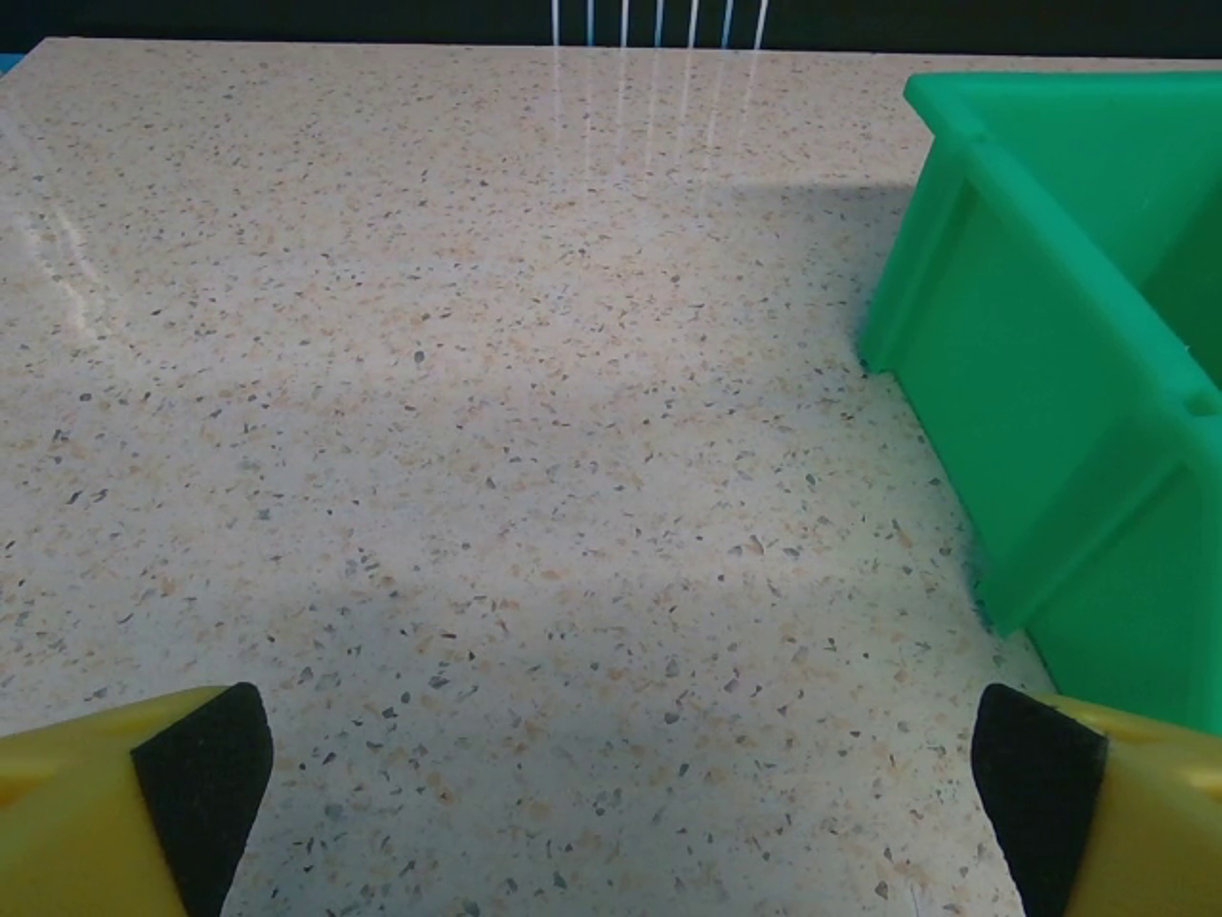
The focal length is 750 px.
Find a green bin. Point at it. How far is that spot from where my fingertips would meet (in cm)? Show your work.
Where the fingertips would meet: pixel (621, 730), depth ≈ 9.3 cm
Green bin: pixel (1039, 381), depth ≈ 16.6 cm
Forward = object depth − fingertip depth = 16.6 − 9.3 = 7.3 cm
Right of the fingertips ≈ 9.5 cm
Down from the fingertips ≈ -5.1 cm
Straight-line distance = √(forward² + right² + down²) = √(7.3² + 9.5² + (-5.1)²) = 13.0 cm
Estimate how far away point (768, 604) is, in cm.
18.5
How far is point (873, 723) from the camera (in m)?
0.166
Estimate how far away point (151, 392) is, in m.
0.224
